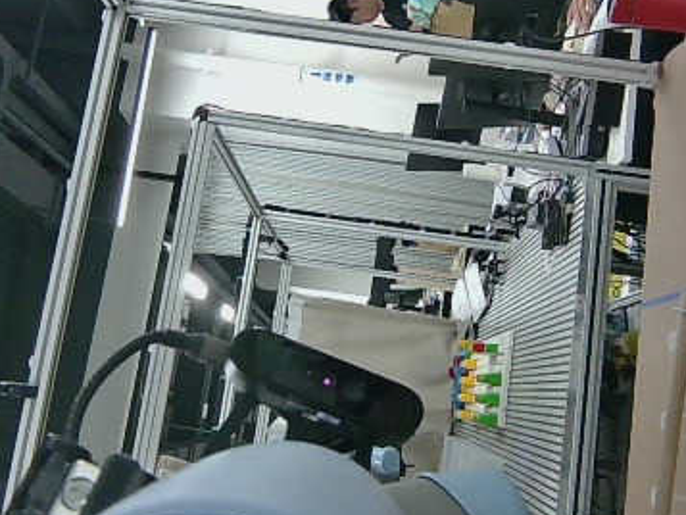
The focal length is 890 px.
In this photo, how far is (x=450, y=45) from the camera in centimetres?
147.0

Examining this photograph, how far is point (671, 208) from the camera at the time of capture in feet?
4.290

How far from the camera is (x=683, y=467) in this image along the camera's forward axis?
3.745ft

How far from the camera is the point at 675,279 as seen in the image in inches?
49.69

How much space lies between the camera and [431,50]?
4.838ft

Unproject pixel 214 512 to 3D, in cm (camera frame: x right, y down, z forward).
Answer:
(-2.8, 5.6, 19.9)

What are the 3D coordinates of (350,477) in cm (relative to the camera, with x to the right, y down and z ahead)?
(0.2, 5.7, 23.4)

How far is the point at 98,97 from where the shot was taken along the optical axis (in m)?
1.504

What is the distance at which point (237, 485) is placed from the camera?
0.684ft

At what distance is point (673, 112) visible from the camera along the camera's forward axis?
53.20 inches

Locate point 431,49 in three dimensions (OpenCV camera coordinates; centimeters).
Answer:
(14.9, -35.1, 147.5)

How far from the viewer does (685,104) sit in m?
1.301
